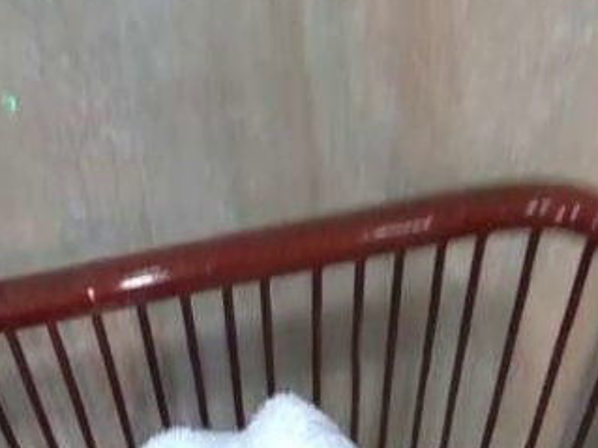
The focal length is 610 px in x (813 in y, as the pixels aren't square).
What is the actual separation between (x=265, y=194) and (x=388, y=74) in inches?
2.56

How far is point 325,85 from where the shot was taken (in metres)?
0.264

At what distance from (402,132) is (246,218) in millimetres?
74

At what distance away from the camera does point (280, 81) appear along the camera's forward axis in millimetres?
258

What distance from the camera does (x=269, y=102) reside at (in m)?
0.262

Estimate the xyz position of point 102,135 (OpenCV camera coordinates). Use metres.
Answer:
(-0.084, -0.028, 0.253)

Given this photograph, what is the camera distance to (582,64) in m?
0.281

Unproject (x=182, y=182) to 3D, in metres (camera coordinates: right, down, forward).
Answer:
(-0.053, -0.014, 0.271)

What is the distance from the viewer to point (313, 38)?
0.254 metres

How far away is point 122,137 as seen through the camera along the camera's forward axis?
25.6 centimetres

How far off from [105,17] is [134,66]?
0.059 ft

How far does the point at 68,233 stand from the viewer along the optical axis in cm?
27.1

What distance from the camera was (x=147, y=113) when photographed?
0.253 m

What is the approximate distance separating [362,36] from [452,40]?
0.038 meters

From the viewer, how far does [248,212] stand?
0.283m

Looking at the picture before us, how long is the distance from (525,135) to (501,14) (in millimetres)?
48

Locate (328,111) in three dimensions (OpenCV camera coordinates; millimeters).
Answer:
(12, -36, 269)

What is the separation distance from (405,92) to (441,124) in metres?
0.022
